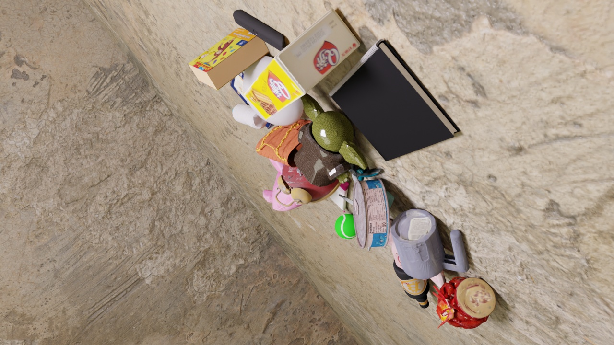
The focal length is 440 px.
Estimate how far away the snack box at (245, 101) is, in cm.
98.7
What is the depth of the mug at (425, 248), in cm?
77.7
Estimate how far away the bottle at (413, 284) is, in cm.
101.2
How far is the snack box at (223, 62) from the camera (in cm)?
84.2
